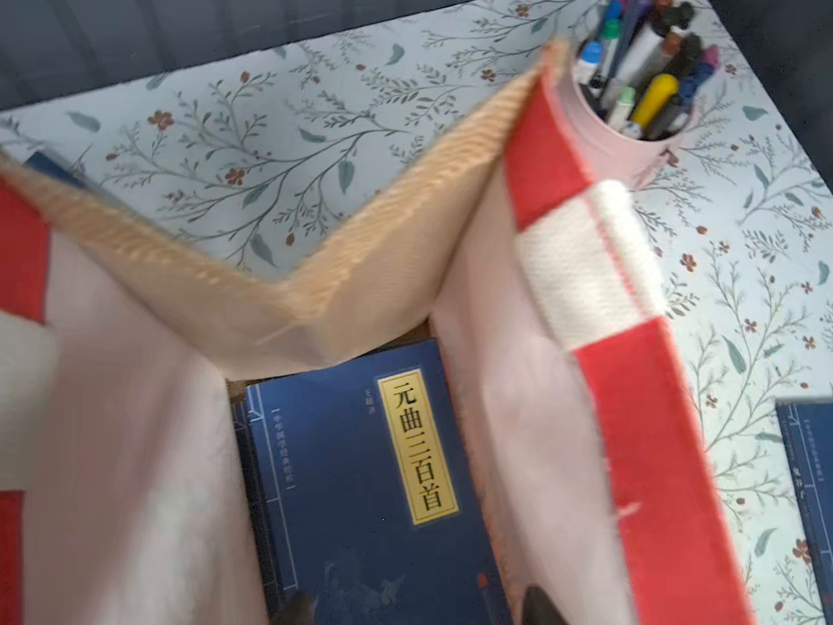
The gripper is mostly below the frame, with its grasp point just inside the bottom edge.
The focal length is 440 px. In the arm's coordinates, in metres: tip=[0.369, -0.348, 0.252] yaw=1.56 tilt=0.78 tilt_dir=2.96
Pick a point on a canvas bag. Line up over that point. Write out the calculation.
Canvas bag: pixel (71, 610)
Spot straight below the gripper: (360, 540)
Gap right in the picture ~ -0.091 m
Gap up in the picture ~ -0.007 m
Picture right, in the arm's axes = (cos(yaw), sin(yaw)) = (cos(1.56), sin(1.56)) = (0.011, 1.000)
Picture up, in the arm's axes = (-sin(yaw), cos(yaw)) = (-1.000, 0.011)
Move = gap right * picture right + gap up * picture up = -0.091 * (0.011, 1.000) + (-0.007) * (-1.000, 0.011) = (0.006, -0.091) m
Goal = tip + move = (0.369, -0.348) + (0.006, -0.091) = (0.375, -0.439) m
Length of the move = sqrt(0.006**2 + (-0.091)**2) = 0.091 m
Lined up already (within 0.02 m)? 0.091 >= 0.02, so no
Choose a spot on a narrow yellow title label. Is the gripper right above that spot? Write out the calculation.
Narrow yellow title label: pixel (411, 424)
Spot straight below the gripper: (360, 540)
Gap right in the picture ~ 0.032 m
Gap up in the picture ~ 0.068 m
Picture right, in the arm's axes = (cos(yaw), sin(yaw)) = (cos(1.56), sin(1.56)) = (0.011, 1.000)
Picture up, in the arm's axes = (-sin(yaw), cos(yaw)) = (-1.000, 0.011)
Move = gap right * picture right + gap up * picture up = 0.032 * (0.011, 1.000) + 0.068 * (-1.000, 0.011) = (-0.068, 0.033) m
Goal = tip + move = (0.369, -0.348) + (-0.068, 0.033) = (0.301, -0.315) m
Length of the move = sqrt((-0.068)**2 + 0.033**2) = 0.076 m
Lined up (within 0.02 m)? 0.076 >= 0.02, so no
